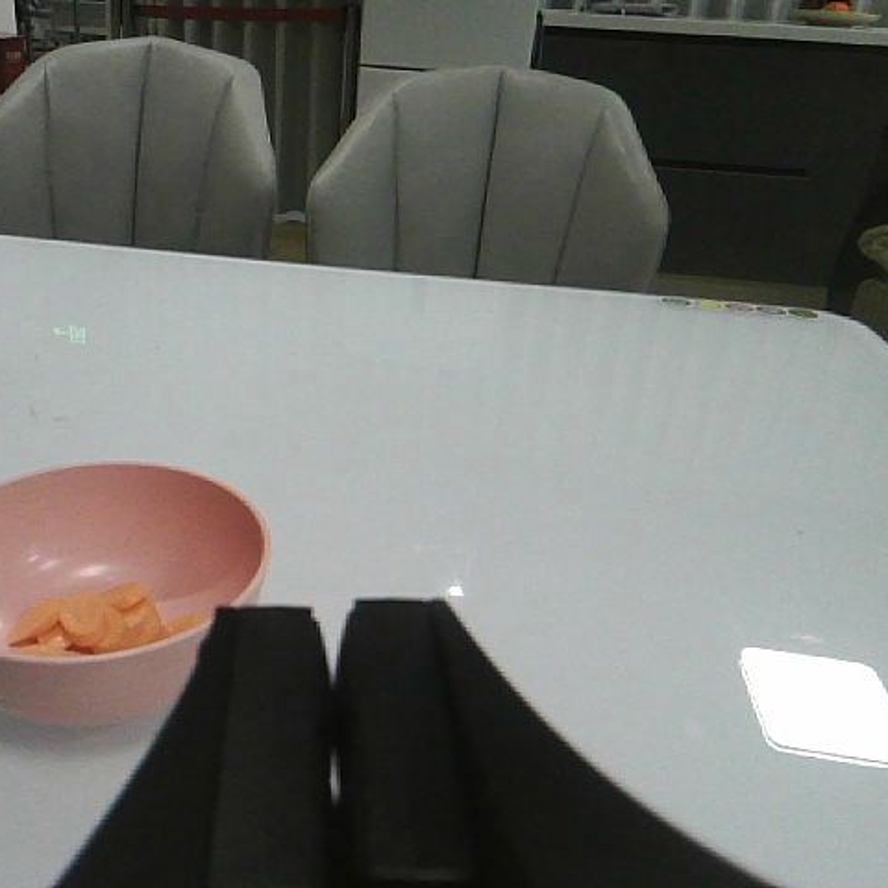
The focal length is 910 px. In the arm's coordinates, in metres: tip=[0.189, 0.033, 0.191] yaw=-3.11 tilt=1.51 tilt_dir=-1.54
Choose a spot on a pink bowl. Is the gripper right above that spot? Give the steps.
Pink bowl: pixel (54, 531)
Spot straight below the gripper: (334, 672)
Error right in the picture ≈ -0.120 m
Error up in the picture ≈ 0.258 m
Picture right, in the arm's axes = (cos(yaw), sin(yaw)) = (cos(-3.11), sin(-3.11)) = (-1.000, -0.032)
Picture up, in the arm's axes = (-sin(yaw), cos(yaw)) = (0.032, -1.000)
Move = error right × picture right + error up × picture up = -0.120 × (-1.000, -0.032) + 0.258 × (0.032, -1.000) = (0.128, -0.254) m
New position = tip + move = (0.189, 0.033) + (0.128, -0.254) = (0.317, -0.221) m
Length of the move = √(0.128² + (-0.254)²) = 0.284 m
Lined up (within 0.02 m)? 0.284 ≥ 0.02, so no
